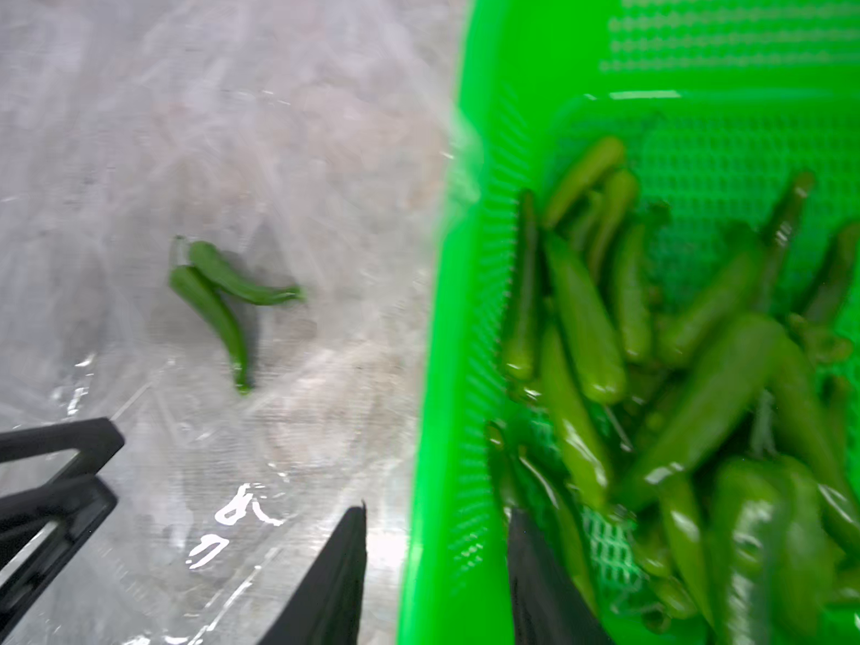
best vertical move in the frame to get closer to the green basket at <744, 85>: up
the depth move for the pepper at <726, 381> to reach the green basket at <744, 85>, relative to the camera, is farther
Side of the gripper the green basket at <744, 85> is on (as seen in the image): right
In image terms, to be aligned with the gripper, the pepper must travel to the left.
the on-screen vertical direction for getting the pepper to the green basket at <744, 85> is up
